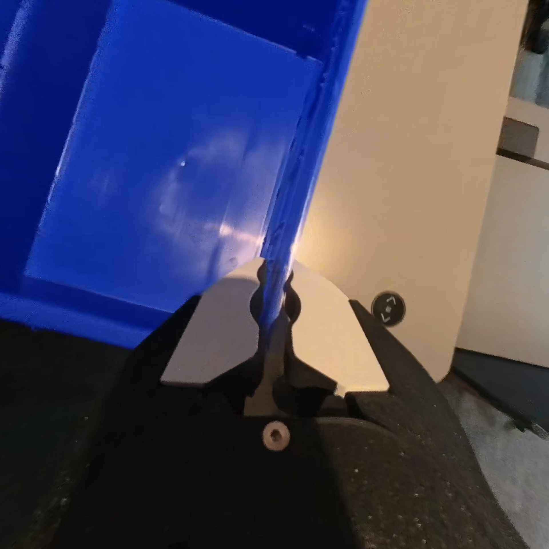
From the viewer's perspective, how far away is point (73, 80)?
18.6cm

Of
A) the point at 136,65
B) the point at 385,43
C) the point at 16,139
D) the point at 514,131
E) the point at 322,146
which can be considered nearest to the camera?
the point at 322,146

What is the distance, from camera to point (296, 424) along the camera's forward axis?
51 mm

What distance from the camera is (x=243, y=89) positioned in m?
0.207

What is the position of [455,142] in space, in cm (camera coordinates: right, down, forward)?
(18.2, -13.3, 23.2)

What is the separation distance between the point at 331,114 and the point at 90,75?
0.219m

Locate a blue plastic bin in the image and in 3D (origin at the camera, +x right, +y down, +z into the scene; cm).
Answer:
[178, 148], at (-8.5, -11.1, 20.3)

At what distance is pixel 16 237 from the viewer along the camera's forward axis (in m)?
0.177

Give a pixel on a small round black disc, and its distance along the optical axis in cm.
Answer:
(388,309), 22.5 cm

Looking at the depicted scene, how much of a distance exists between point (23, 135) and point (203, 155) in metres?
0.124

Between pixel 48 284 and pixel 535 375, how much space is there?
1.039m

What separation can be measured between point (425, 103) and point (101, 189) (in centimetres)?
31.5

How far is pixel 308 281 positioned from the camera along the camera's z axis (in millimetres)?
103

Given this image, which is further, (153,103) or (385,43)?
(385,43)

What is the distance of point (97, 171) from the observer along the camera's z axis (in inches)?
7.75

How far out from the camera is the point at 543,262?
0.692 meters

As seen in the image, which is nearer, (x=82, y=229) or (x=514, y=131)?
(x=82, y=229)

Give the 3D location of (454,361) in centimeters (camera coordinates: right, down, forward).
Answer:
(48.0, 23.2, 61.3)

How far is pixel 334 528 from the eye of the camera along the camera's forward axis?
0.038 metres
